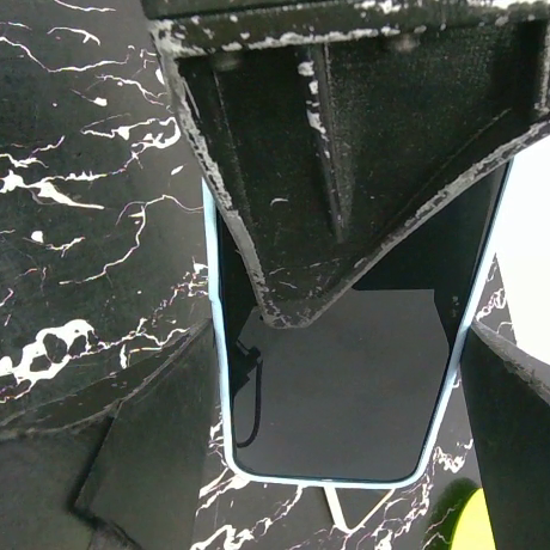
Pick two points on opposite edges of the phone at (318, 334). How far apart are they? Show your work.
True size: about 7.3 cm
Edge pixels: (215, 340), (468, 326)
Size in the image = sqrt((468 - 215)^2 + (340 - 326)^2) = 253 px
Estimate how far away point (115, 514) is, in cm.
7.6
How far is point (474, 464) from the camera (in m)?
0.570
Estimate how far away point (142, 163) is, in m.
0.299
